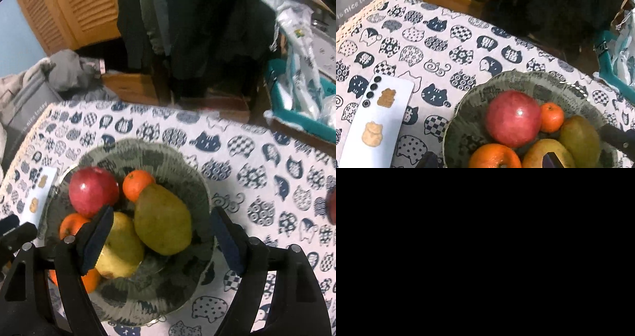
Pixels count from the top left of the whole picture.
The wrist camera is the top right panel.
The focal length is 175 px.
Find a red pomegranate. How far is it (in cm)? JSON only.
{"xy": [513, 118], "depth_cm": 18.6}
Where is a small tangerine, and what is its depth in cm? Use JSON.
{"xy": [551, 117], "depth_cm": 23.2}
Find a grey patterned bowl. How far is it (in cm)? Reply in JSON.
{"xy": [581, 106], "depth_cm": 26.4}
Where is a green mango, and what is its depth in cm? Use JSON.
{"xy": [580, 141], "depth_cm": 19.9}
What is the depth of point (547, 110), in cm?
23.7
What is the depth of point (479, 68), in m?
0.283
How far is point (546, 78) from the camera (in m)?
0.276
